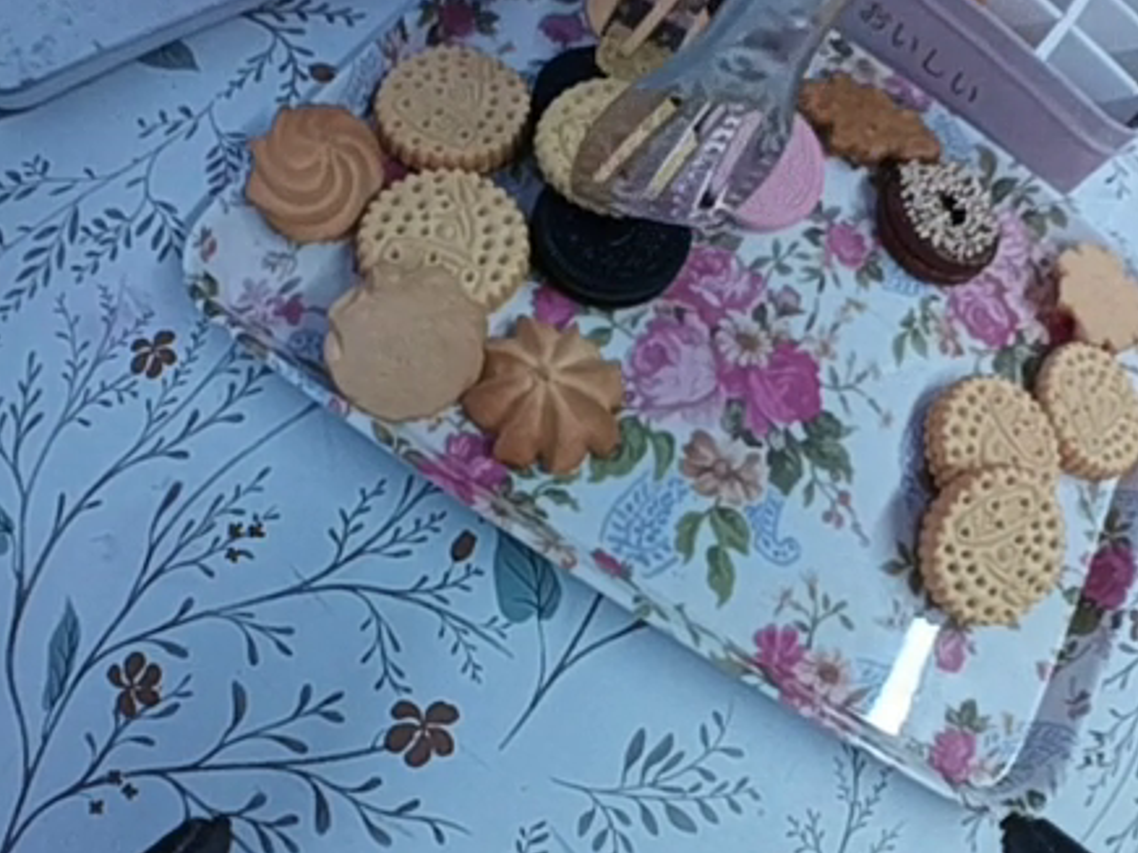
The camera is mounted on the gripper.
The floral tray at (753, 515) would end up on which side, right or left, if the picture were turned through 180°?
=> left
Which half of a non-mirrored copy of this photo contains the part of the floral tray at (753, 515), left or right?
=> right
